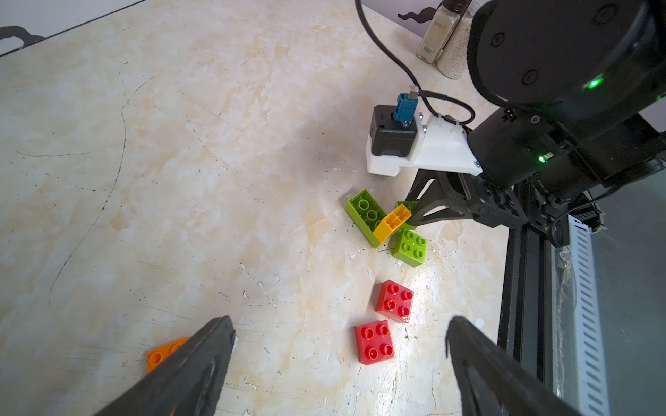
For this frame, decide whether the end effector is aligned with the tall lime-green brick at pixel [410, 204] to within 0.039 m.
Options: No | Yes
No
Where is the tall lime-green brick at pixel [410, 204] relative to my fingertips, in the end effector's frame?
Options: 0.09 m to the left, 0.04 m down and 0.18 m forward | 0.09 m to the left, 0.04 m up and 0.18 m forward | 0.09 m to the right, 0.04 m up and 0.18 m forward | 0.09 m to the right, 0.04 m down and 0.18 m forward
0.09 m to the right, 0.04 m down and 0.18 m forward
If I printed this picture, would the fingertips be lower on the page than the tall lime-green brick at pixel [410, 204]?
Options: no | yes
yes
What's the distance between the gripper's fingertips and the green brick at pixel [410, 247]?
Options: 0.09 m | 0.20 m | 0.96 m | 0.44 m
0.20 m
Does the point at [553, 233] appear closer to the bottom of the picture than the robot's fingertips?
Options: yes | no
no
